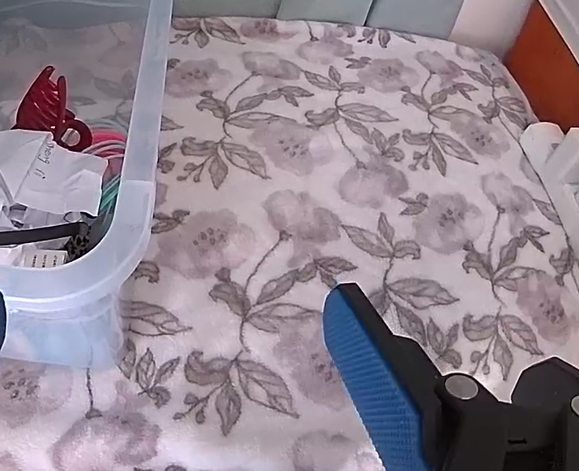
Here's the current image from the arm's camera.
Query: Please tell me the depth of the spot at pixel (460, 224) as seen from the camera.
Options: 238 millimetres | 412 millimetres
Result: 412 millimetres
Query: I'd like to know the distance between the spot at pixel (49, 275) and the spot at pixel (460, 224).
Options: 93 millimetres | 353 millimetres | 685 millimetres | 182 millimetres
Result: 353 millimetres
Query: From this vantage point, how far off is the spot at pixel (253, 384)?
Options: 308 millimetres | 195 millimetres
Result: 308 millimetres
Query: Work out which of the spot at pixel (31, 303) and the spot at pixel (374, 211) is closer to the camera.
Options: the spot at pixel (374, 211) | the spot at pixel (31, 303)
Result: the spot at pixel (31, 303)
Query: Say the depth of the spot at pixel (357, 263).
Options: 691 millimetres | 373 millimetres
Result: 373 millimetres
